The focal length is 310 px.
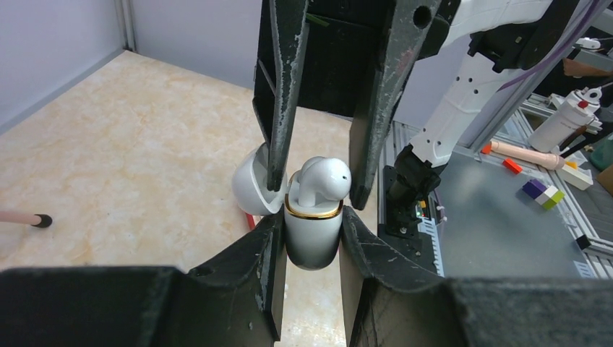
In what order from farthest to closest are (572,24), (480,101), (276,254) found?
(572,24) → (480,101) → (276,254)

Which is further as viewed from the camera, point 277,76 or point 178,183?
point 178,183

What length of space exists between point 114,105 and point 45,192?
250 millimetres

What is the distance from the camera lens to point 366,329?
0.067 meters

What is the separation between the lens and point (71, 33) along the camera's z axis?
26.53 inches

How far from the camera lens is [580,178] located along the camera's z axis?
7.458 feet

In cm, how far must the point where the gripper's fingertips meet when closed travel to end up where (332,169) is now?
4.5

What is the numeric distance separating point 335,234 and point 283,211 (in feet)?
0.083

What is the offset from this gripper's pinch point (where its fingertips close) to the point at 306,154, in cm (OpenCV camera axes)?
(-1.2, -6.3, 57.1)

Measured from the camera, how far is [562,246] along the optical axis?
0.727m

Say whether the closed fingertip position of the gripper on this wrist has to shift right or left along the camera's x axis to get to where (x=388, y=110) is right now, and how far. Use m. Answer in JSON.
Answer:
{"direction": "right", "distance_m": 0.030}

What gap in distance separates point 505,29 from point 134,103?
711 millimetres

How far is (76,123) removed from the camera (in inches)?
23.96

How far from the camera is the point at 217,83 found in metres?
0.822

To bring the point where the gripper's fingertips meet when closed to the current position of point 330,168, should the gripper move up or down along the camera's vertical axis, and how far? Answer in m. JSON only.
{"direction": "up", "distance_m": 0.021}

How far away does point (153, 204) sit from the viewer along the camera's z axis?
530 millimetres

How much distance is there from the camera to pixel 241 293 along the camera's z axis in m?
0.052

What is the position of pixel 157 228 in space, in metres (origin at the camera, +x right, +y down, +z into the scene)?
(-0.250, 0.090, 0.503)

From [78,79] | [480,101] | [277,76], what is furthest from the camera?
[78,79]

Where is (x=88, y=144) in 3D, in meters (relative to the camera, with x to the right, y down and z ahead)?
(-0.418, -0.053, 0.580)

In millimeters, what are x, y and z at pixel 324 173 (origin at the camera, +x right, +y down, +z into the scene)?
(5, 0, 109)

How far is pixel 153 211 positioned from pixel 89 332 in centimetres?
55.2

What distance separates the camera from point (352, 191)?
0.121 meters

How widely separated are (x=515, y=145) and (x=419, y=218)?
581mm

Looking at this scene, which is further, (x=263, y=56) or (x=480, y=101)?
(x=480, y=101)

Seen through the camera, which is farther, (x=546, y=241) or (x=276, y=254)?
(x=546, y=241)

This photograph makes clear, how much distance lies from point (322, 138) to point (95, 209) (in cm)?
49.0
